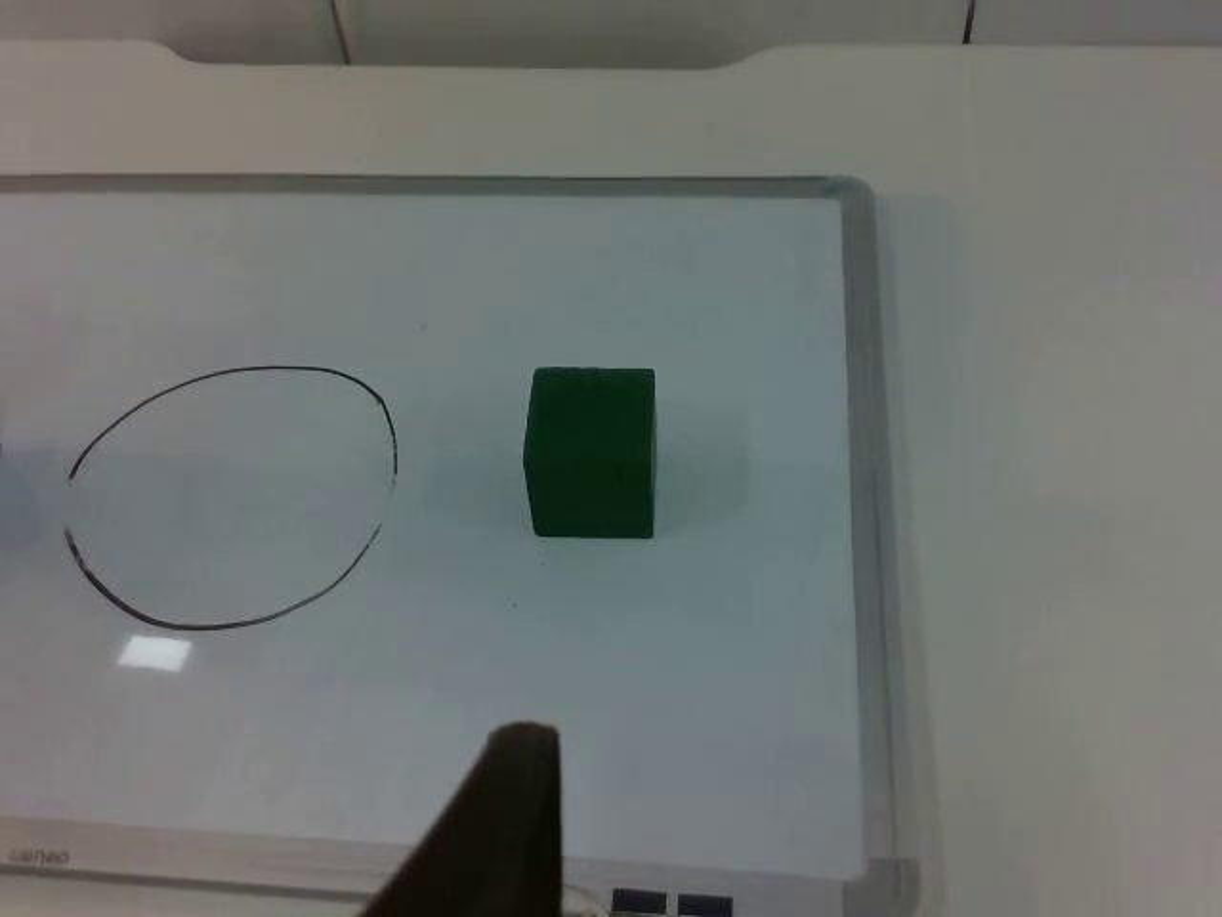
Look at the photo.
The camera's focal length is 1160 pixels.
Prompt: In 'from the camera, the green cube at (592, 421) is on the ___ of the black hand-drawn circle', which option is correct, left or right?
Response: right

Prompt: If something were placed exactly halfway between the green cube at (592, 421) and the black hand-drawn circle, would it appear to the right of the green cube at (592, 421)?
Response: no

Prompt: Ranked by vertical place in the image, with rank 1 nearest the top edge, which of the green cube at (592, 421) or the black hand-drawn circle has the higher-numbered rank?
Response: the black hand-drawn circle

